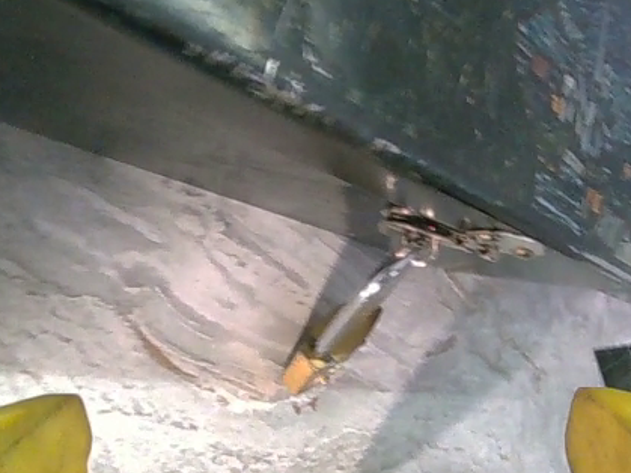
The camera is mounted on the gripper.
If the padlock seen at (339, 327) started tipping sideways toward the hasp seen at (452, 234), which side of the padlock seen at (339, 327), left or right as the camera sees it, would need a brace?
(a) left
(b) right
b

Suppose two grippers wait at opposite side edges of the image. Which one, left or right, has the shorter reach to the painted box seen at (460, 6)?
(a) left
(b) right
b

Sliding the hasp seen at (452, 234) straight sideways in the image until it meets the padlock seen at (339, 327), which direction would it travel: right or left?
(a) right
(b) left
b

